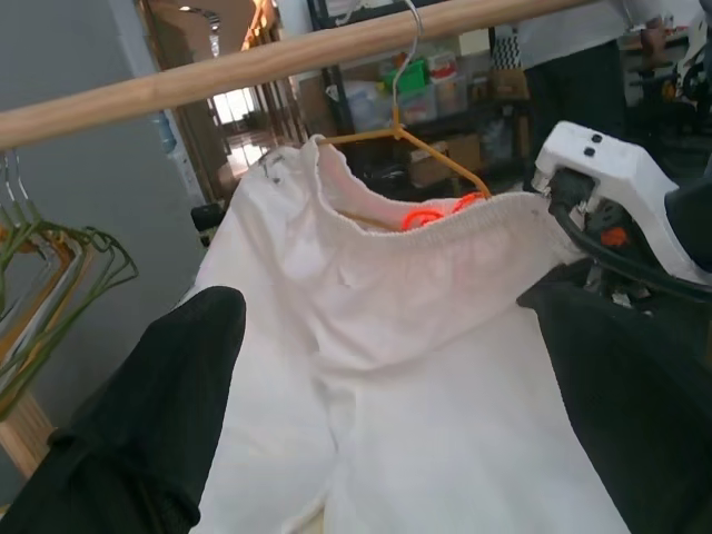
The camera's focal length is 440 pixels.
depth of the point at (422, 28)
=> ~27.9 centimeters
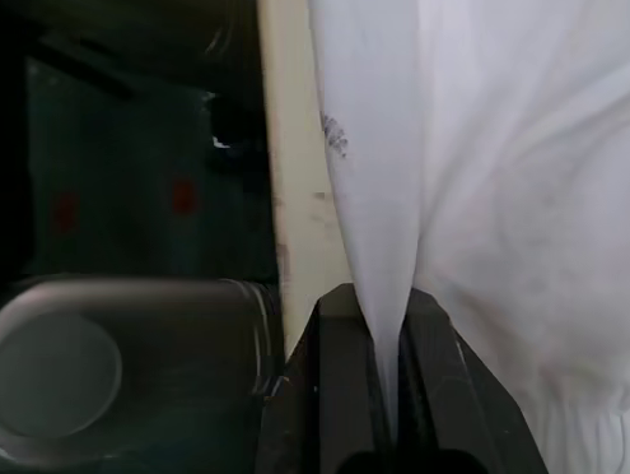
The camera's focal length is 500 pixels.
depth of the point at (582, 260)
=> ~9.8 centimeters
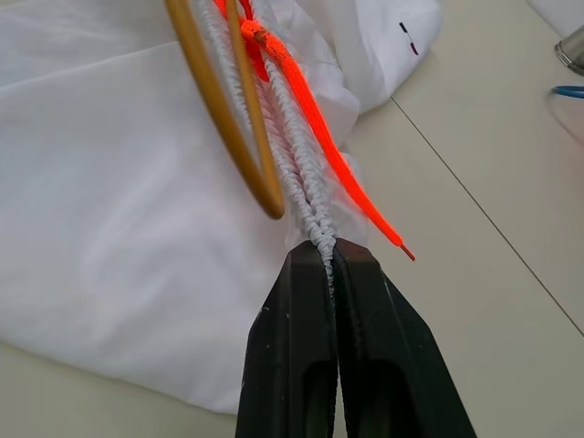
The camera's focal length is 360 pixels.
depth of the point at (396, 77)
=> ~30.7 centimeters
